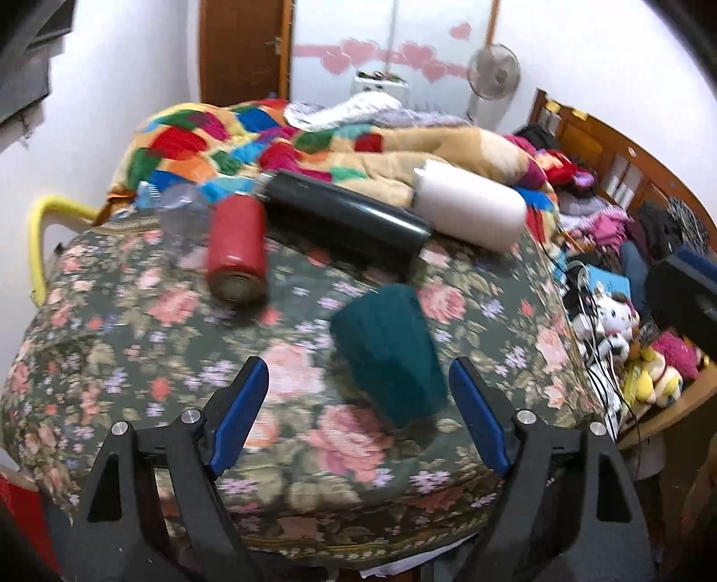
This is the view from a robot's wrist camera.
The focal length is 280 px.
- What distance is pixel column 294, row 405 from the camera at in inches?
= 7.6
- does pixel column 220, row 255 sit closer to the lens than pixel column 374, row 483 does
Return a boolean.
= false
- Please determine whether pixel column 584, row 399 is closer to the camera than pixel column 438, row 457. Return a boolean.
= false
- Checking: how far is pixel column 259, row 420 from my camera right now in inches?
= 7.2
